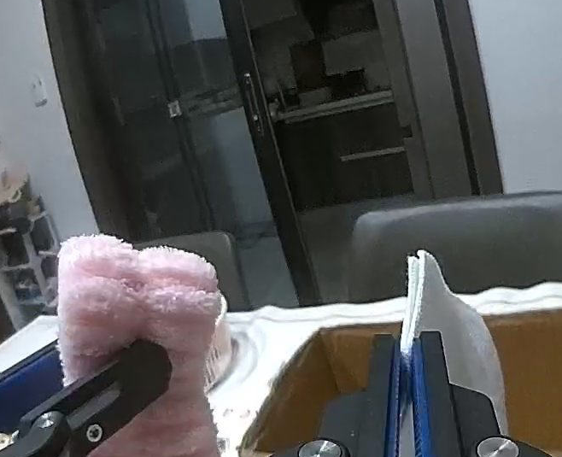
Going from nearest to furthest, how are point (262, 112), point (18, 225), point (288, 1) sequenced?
point (262, 112) < point (18, 225) < point (288, 1)

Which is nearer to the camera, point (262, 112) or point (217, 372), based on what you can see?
point (217, 372)

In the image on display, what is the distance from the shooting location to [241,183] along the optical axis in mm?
1874

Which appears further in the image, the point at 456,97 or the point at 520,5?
the point at 456,97

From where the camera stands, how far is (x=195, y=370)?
0.17 meters

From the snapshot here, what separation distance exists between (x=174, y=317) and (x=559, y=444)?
13.50 inches

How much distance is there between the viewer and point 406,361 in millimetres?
119

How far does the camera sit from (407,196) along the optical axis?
3.39 m

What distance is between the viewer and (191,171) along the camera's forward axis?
193.5 centimetres

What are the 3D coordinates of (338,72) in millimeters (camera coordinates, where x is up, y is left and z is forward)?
(1133, -394, 3703)

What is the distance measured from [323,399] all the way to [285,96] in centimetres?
368.6

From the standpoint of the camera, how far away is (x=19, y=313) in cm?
219.8

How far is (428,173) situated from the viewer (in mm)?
1677

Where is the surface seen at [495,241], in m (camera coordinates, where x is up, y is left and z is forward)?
(-0.019, -0.292, 0.679)

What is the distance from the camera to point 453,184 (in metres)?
1.57

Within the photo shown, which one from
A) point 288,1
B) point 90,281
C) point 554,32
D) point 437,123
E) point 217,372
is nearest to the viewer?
point 90,281

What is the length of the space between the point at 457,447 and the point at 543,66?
1.38m

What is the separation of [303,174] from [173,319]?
3.57 meters

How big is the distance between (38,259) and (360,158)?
2.19m

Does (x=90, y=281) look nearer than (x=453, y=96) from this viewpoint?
Yes

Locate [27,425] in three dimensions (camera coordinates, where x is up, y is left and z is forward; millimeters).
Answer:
(-49, 67, 117)

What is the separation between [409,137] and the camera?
1.70 m

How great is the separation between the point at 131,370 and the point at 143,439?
2.9 cm
